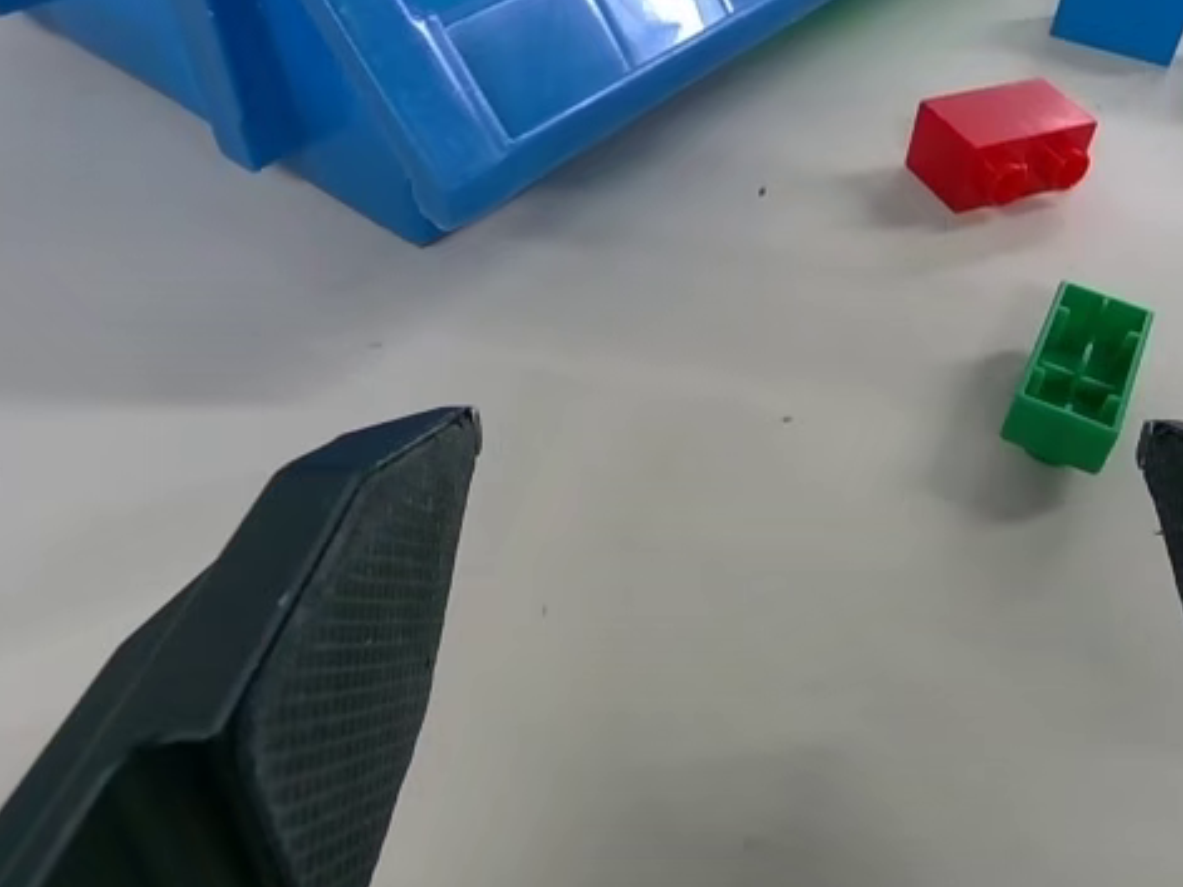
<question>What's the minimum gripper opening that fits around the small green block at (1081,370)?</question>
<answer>1.7 cm</answer>
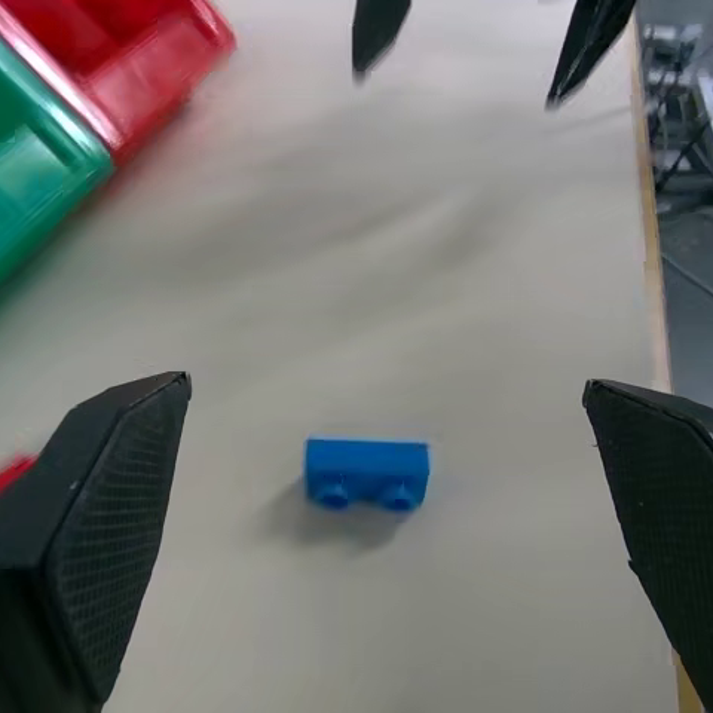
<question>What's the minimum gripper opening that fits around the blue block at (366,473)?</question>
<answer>1.7 cm</answer>
